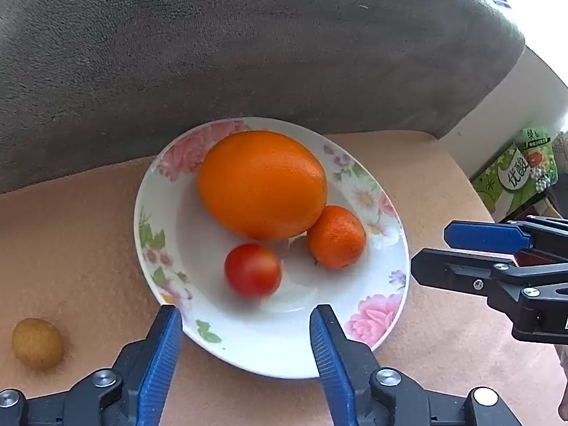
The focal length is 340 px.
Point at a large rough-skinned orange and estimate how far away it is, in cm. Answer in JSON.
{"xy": [260, 181], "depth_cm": 17.5}
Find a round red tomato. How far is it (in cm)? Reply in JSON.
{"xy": [251, 266], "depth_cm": 17.5}
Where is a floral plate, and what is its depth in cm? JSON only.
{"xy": [184, 246], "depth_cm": 18.9}
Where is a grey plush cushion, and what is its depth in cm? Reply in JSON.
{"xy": [82, 12], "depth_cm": 9.9}
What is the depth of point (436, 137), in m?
0.370
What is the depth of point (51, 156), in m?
0.159
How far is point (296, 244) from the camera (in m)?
0.220
